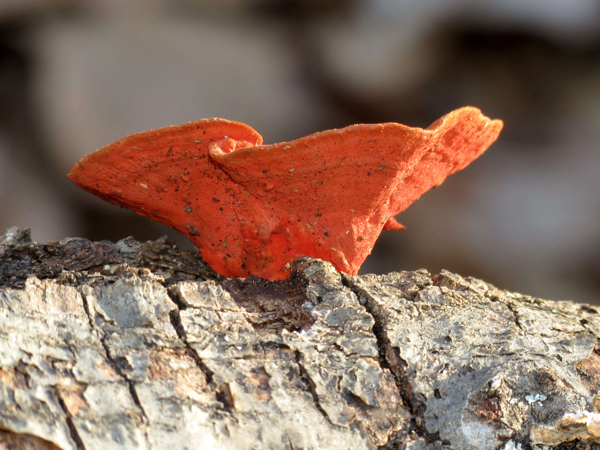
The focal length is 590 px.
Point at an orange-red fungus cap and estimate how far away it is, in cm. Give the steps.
Location: (281, 185)
Edge pixels: (74, 182), (494, 140)
Size in the image = sqrt((494 - 74)**2 + (182 - 140)**2) = 422 px
Real size ~ 5.3 cm
Distance from the camera = focal length * real size / size in the image = 590 * 5.3 / 422 = 7.4 cm
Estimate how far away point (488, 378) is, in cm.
6.4
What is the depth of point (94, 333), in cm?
6.1
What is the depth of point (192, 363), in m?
0.061
